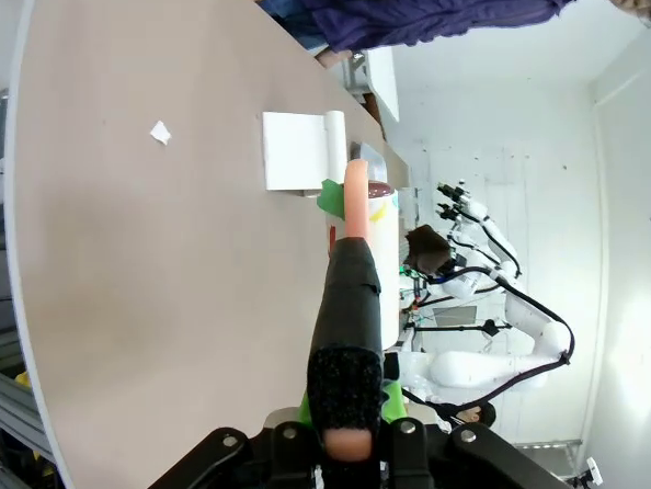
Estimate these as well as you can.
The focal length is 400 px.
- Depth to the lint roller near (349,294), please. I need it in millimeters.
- About 121 millimeters.
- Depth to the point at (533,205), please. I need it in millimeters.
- About 3546 millimeters.
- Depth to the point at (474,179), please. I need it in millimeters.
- About 3774 millimeters.
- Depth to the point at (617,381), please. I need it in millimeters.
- About 2716 millimeters.
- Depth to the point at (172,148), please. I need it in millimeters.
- About 330 millimeters.
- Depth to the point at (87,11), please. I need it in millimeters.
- About 222 millimeters.
